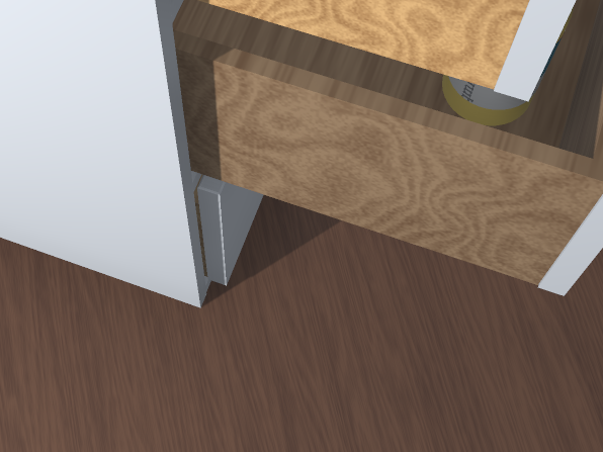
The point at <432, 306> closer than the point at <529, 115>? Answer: No.
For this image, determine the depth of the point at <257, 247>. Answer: 626mm.
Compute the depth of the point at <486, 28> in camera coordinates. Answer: 317mm.
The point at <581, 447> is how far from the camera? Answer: 583mm.
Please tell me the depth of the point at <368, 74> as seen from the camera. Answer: 504mm.
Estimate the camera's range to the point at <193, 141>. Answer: 452mm.
